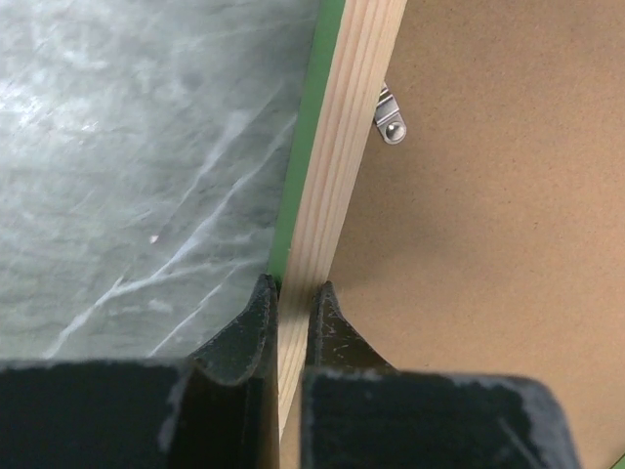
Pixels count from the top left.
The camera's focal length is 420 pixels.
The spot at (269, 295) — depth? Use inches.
Its depth is about 4.8 inches.
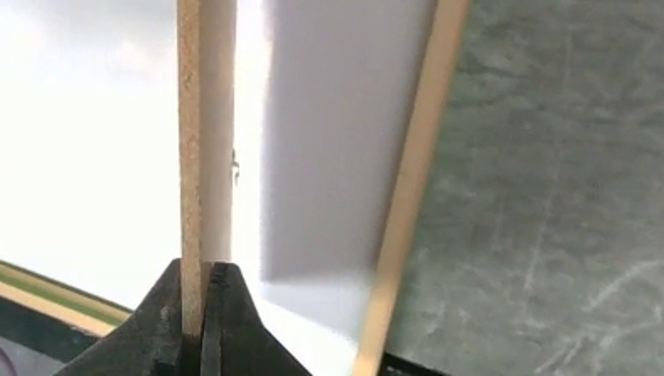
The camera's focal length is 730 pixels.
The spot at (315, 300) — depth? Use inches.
Its depth is about 19.4 inches.
